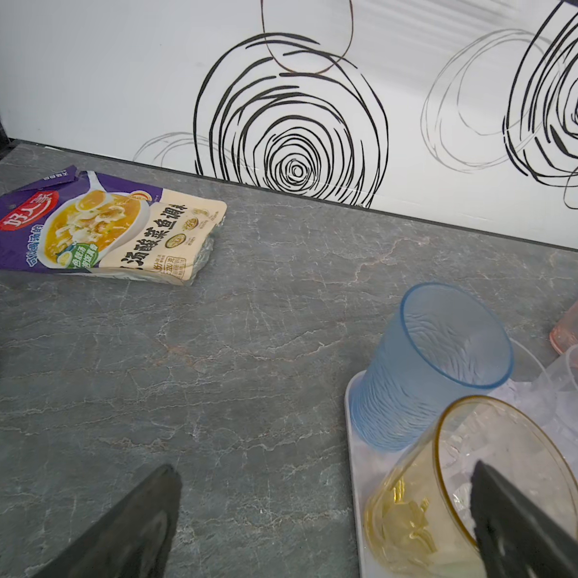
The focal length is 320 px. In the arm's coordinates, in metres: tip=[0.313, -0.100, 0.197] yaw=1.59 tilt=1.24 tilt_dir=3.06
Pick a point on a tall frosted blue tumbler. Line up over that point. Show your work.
Tall frosted blue tumbler: at (407, 376)
Going straight down, the gripper lands at: (253, 558)
Offset right in the picture ≈ 0.077 m
Offset up in the picture ≈ 0.081 m
Picture right, in the arm's axes = (cos(yaw), sin(yaw)) = (cos(1.59), sin(1.59)) = (-0.019, 1.000)
Picture up, in the arm's axes = (-sin(yaw), cos(yaw)) = (-1.000, -0.019)
Move = offset right * picture right + offset up * picture up = 0.077 * (-0.019, 1.000) + 0.081 * (-1.000, -0.019) = (-0.082, 0.075) m
Goal = tip + move = (0.313, -0.100) + (-0.082, 0.075) = (0.231, -0.025) m
Distance to move = sqrt((-0.082)^2 + 0.075^2) = 0.111 m
Lined up before moving (within 0.02 m)? 0.111 >= 0.02, so no
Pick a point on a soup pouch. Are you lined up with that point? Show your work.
Soup pouch: at (93, 223)
Going straight down, the gripper lands at: (253, 558)
Offset right in the picture ≈ -0.218 m
Offset up in the picture ≈ 0.270 m
Picture right, in the arm's axes = (cos(yaw), sin(yaw)) = (cos(1.59), sin(1.59)) = (-0.019, 1.000)
Picture up, in the arm's axes = (-sin(yaw), cos(yaw)) = (-1.000, -0.019)
Move = offset right * picture right + offset up * picture up = -0.218 * (-0.019, 1.000) + 0.270 * (-1.000, -0.019) = (-0.266, -0.223) m
Goal = tip + move = (0.313, -0.100) + (-0.266, -0.223) = (0.047, -0.323) m
Distance to move = sqrt((-0.266)^2 + (-0.223)^2) = 0.347 m
Lined up (within 0.02 m)? 0.347 >= 0.02, so no
